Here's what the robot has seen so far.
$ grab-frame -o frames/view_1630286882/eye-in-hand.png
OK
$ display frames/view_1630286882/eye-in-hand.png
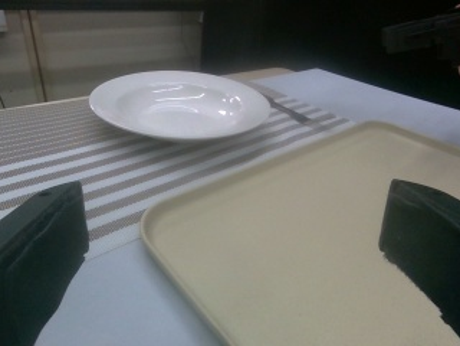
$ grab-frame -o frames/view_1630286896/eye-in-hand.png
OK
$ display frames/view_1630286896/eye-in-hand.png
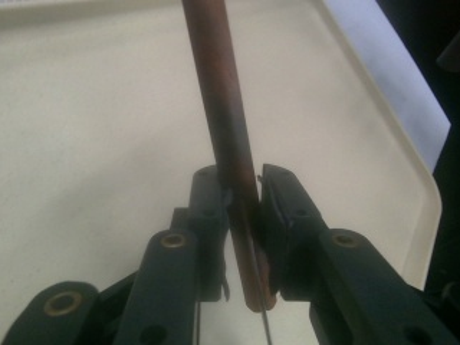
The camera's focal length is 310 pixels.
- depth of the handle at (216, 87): 71mm.
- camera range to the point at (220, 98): 72mm.
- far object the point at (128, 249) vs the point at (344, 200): The point at (344, 200).
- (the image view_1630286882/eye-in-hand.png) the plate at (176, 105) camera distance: 421mm.
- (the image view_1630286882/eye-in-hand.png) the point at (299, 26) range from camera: 1106mm.
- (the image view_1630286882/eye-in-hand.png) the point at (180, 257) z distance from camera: 210mm.
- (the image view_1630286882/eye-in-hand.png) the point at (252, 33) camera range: 1300mm.
